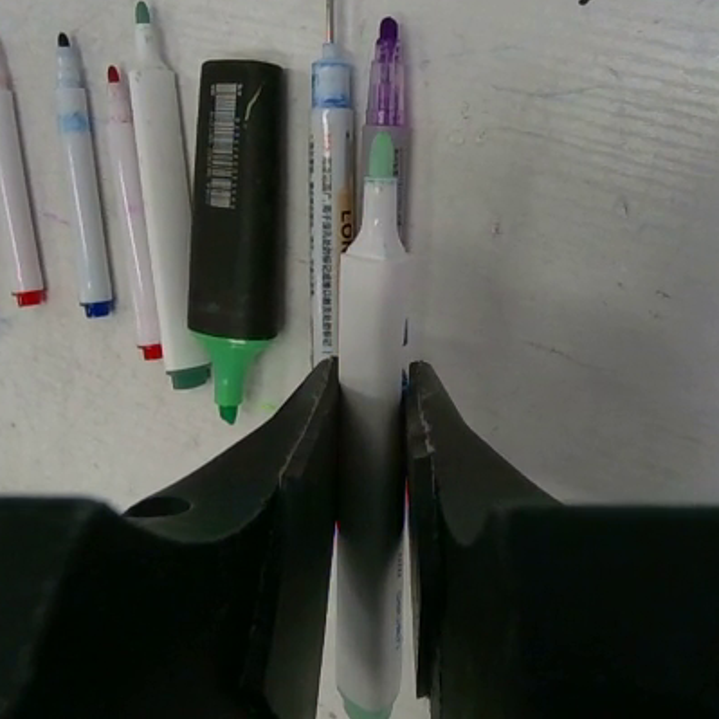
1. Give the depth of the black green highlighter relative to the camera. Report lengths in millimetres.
189 mm
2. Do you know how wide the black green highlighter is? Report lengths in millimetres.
25 mm
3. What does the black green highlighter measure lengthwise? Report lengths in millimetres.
99 mm
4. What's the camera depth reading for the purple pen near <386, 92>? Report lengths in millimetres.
174 mm
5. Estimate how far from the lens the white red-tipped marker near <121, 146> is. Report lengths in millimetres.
208 mm
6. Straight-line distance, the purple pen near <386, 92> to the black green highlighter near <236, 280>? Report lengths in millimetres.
63 mm
